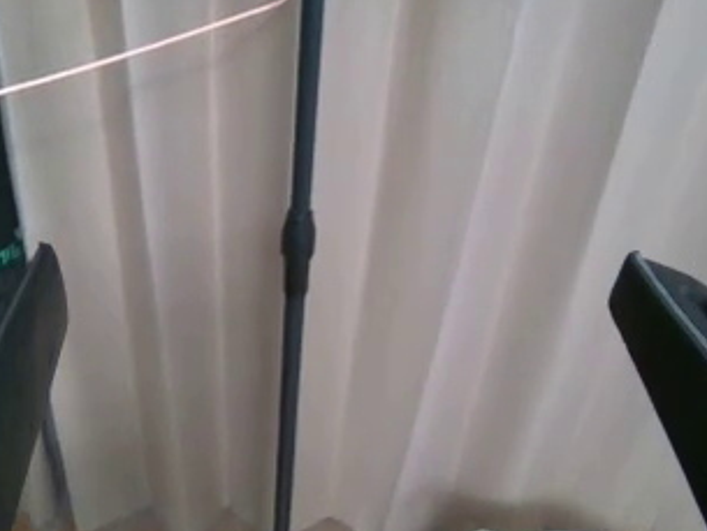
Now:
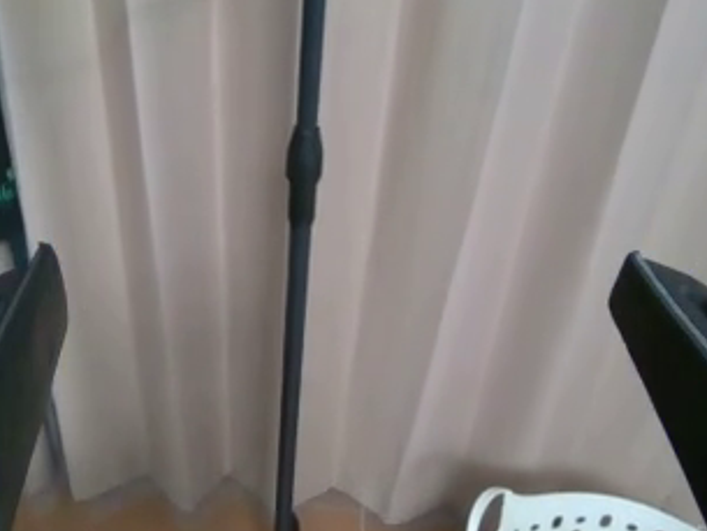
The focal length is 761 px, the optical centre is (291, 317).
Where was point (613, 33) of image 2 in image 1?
[588, 108]
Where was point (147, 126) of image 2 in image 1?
[150, 190]
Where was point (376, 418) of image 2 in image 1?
[369, 454]
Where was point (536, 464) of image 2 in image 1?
[523, 497]
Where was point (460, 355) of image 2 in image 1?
[448, 398]
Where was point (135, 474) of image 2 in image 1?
[137, 505]
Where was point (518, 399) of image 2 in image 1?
[504, 439]
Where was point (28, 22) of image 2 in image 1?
[38, 96]
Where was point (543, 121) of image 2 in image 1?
[524, 186]
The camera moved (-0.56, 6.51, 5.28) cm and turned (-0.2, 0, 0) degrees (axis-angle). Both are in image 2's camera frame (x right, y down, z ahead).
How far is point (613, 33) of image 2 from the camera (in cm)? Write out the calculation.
In image 1: (588, 108)
Lens distortion: small
Without the rotation = (588, 108) rotated by (0.2, 0, 0) degrees = (588, 105)
Shift in y = 105 - 33 = 72 px
Pixels from centre = 105 - 317 = -212 px
Depth = (focal length × move down - pixels from centre × move ahead) / shift = (761 × 6.51 - (-212) × 5.28) / 72 = (4954.11 - (-1119.36)) / 72 = 6073.47 / 72 = 84.4 cm
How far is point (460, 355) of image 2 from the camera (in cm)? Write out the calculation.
In image 1: (448, 398)
Lens distortion: small
Without the rotation = (448, 398) rotated by (0.2, 0, 0) degrees = (448, 395)
Shift in y = 395 - 355 = 40 px
Pixels from centre = 395 - 317 = 78 px
Depth = (focal length × move down - pixels from centre × move ahead) / shift = (761 × 6.51 - 78 × 5.28) / 40 = (4954.11 - 411.84) / 40 = 4542.27 / 40 = 113.6 cm
